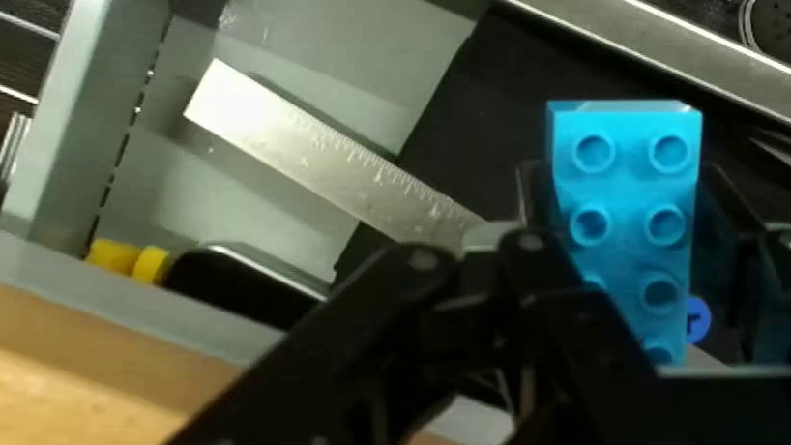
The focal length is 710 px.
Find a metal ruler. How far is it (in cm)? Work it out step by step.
Pixel: (237, 108)
Edge pixels: (317, 194), (350, 138)
Size in pixels = sqrt((350 - 317)**2 + (194 - 138)**2) = 65 px
Physical size ~ 2.8 cm
Depth = focal length * physical size / size in pixels = 710 * 2.8 / 65 = 30.6 cm
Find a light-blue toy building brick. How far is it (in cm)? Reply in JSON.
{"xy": [624, 142], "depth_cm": 15.4}
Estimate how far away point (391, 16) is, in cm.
31.8
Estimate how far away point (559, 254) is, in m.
0.122
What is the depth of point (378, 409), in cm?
10.5
